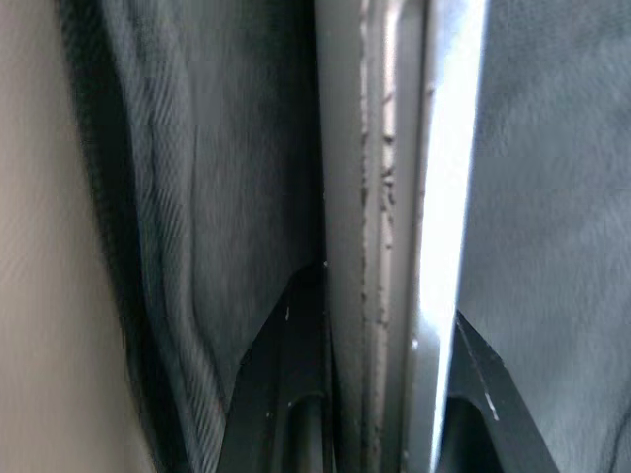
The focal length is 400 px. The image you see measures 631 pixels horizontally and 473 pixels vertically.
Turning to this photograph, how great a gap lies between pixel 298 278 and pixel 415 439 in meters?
0.032

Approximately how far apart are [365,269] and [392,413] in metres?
0.021

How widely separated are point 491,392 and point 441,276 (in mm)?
23

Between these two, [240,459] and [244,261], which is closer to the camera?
[240,459]

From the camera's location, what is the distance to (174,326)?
83mm

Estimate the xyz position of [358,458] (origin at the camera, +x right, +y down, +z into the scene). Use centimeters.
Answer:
(0.7, 3.5, 6.1)

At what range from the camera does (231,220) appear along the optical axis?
7.9cm

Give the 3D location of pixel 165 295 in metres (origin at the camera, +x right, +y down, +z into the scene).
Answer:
(-0.031, 0.012, 0.081)

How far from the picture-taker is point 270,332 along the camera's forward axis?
0.223 ft

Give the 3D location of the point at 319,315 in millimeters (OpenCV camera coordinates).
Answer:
(1, 14, 70)

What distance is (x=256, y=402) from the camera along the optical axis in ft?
0.194

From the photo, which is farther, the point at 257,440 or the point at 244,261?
the point at 244,261

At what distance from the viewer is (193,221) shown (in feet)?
0.251

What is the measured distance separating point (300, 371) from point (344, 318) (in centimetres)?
1.1

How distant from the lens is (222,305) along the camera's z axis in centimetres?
8.4

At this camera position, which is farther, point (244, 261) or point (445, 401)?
point (244, 261)

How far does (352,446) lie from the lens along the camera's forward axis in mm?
62

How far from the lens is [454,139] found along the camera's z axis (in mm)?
52

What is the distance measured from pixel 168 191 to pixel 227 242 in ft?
0.050

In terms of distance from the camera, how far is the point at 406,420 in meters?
0.056
